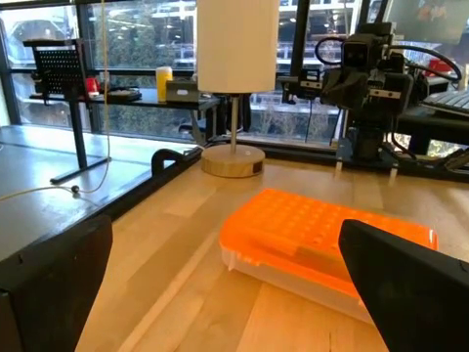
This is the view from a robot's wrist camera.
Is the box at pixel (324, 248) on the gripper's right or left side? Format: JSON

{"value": "right"}

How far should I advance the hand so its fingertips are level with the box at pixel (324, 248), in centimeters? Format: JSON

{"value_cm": 17.5}

